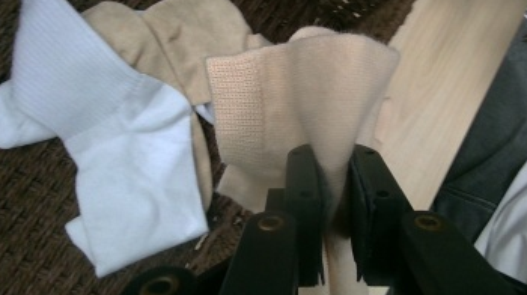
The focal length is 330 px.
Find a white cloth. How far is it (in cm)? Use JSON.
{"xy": [116, 115], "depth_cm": 22.6}
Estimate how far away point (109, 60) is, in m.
0.21
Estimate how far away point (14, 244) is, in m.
0.22
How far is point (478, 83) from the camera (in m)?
0.34
